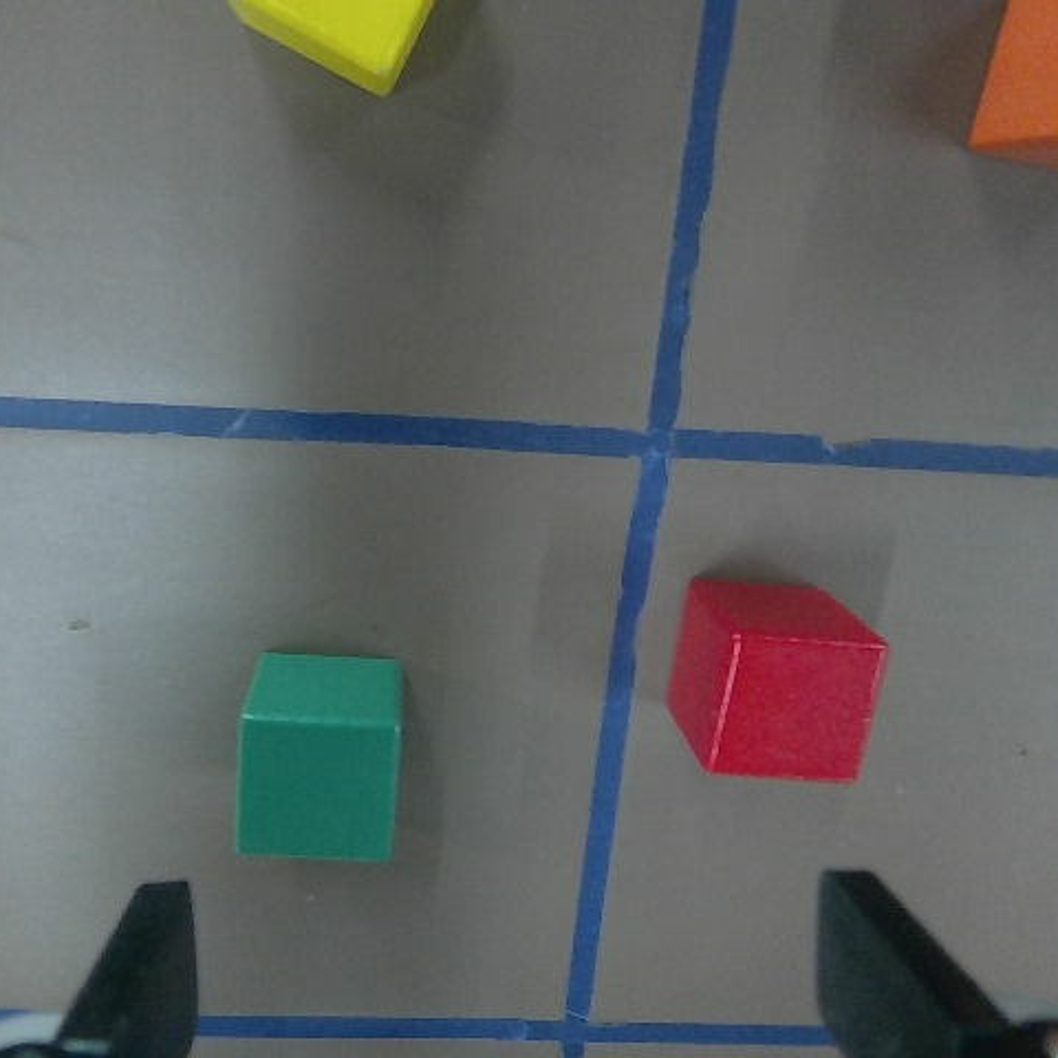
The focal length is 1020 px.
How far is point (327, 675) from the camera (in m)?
0.338
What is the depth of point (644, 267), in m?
0.322
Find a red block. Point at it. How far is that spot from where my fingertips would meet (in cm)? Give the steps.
Where the fingertips would meet: pixel (497, 899), depth ≈ 16.0 cm
Red block: pixel (776, 677), depth ≈ 31.0 cm
Forward = object depth - fingertip depth = 31.0 - 16.0 = 15.0 cm
Right of the fingertips ≈ 9.6 cm
Down from the fingertips ≈ -1.4 cm
Distance = sqrt(forward^2 + right^2 + down^2) = sqrt(15.0^2 + 9.6^2 + (-1.4)^2) = 17.9 cm
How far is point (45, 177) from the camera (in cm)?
31.0
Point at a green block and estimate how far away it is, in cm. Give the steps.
Pixel: (320, 717)
Opposite edges: (313, 856), (325, 658)
Size in the image = sqrt((325 - 313)^2 + (856 - 658)^2) = 198 px
Physical size ≈ 6.4 cm
Distance from the camera = focal length * physical size / size in the image = 1020 * 6.4 / 198 = 33.0 cm
